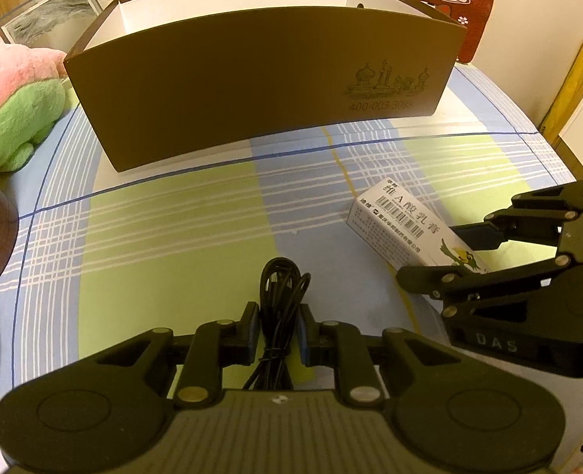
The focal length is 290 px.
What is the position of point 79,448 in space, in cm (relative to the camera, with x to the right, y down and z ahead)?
(-4.0, 4.0, 3.4)

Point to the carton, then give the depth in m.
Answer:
[398,221], 0.183 m

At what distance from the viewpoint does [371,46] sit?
196 mm

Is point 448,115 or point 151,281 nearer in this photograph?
point 151,281

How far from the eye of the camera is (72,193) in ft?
0.700

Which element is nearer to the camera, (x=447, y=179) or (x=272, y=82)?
(x=272, y=82)

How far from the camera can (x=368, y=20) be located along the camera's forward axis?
17.3 centimetres

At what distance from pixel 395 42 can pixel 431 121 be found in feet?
0.397

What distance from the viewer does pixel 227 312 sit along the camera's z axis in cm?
17.2

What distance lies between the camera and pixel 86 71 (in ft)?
0.450

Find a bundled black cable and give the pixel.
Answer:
(284, 280)

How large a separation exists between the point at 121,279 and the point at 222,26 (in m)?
0.183

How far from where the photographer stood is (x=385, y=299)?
0.594ft

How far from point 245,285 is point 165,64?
159 mm

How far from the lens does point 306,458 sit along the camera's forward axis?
0.042 m

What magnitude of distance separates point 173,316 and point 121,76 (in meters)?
0.165

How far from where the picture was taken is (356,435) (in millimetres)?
47

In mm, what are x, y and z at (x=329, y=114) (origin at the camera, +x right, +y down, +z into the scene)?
(36, -114, 254)

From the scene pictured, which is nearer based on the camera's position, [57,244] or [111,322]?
[111,322]
